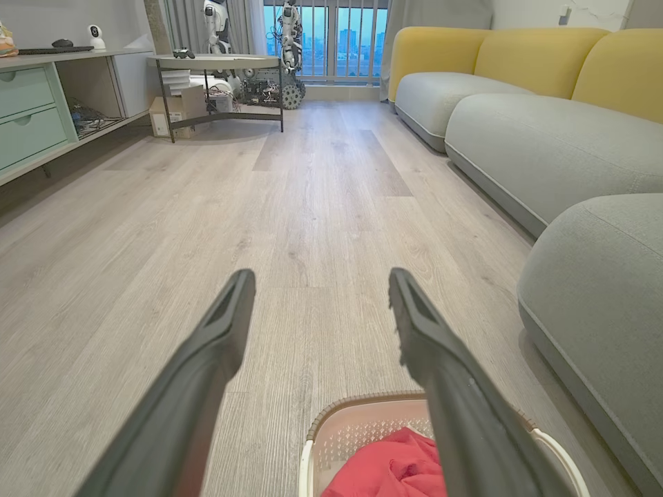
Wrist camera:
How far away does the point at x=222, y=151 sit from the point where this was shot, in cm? Around 189.9cm.
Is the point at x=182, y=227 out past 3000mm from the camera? No
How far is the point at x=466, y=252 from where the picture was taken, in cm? 106.4cm or so.
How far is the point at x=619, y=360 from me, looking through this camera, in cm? Roughly 46.8cm.
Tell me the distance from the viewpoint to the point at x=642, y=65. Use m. Estimated at 1.249m.
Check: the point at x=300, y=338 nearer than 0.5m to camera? No
